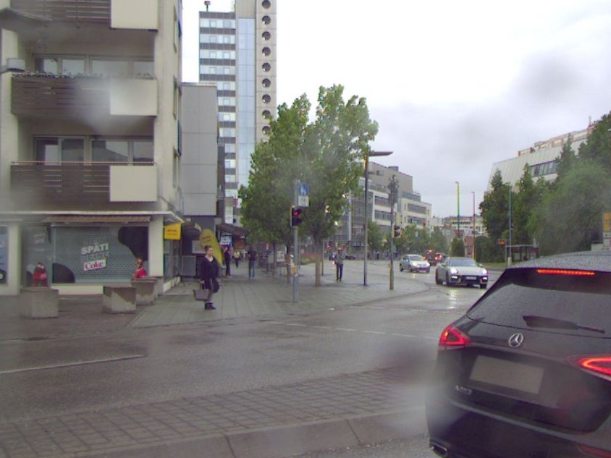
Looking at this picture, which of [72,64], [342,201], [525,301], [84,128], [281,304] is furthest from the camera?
[342,201]

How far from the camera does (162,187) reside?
83.0 ft

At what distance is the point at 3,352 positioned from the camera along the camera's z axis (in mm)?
23035

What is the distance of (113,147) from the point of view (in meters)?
25.6

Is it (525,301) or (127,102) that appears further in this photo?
(127,102)

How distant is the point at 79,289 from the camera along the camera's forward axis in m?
23.5

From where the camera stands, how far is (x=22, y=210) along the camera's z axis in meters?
23.6

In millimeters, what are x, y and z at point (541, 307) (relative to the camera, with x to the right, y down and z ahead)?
(1143, 367, 3483)

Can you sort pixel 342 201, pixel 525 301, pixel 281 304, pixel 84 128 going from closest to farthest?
pixel 525 301
pixel 281 304
pixel 84 128
pixel 342 201

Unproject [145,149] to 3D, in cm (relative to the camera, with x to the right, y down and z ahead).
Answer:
(-581, -278, 2578)

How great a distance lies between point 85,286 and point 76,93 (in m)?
6.18

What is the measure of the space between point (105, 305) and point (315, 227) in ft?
61.3

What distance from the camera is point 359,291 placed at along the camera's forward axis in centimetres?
2213

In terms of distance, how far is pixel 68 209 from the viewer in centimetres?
2231

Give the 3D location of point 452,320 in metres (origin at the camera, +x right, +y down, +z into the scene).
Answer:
(0.78, 0.47, 3.80)

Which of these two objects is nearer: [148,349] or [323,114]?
[148,349]

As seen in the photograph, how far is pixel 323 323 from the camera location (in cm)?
1301

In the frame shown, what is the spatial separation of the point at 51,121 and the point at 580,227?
194 feet

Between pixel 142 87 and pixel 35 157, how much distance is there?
4.11 metres

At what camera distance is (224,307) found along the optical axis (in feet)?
53.5

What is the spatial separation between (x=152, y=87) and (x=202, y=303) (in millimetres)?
9324

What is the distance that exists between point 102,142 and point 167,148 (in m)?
4.04
